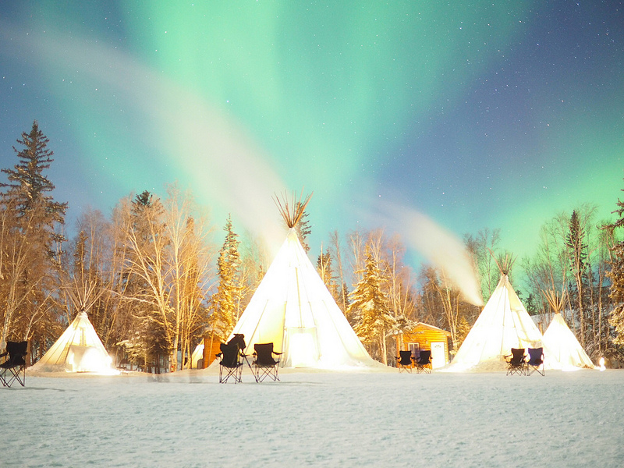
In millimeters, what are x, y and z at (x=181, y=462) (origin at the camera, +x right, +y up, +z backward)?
(-844, -1479, -3229)

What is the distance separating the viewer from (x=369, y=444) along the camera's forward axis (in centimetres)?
378

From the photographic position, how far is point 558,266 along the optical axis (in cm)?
2989

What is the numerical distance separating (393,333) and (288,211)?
41.1ft

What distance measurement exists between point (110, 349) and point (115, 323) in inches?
90.8

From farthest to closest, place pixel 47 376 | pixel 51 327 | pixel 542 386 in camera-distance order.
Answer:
pixel 51 327, pixel 47 376, pixel 542 386

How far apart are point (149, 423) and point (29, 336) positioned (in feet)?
74.8

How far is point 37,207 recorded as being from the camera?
2422 centimetres

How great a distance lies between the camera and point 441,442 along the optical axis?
3.87m

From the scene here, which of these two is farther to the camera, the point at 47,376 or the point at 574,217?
the point at 574,217

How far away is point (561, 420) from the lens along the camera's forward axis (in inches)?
188

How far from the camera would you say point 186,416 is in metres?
5.12

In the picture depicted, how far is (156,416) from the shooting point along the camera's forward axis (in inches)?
199

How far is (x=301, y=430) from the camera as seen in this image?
4367mm

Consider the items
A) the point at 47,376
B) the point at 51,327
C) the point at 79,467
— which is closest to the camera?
the point at 79,467

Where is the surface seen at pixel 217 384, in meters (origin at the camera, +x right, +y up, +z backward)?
(-1.84, -2.91, -9.68)

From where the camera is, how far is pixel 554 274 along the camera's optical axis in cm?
3328

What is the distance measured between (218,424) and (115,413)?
1.36 metres

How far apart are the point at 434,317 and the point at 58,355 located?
104ft

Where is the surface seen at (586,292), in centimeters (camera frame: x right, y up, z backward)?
(1721, -365, -3136)

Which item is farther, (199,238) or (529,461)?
(199,238)

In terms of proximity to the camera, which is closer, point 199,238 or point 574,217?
point 199,238

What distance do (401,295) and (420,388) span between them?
2603 centimetres
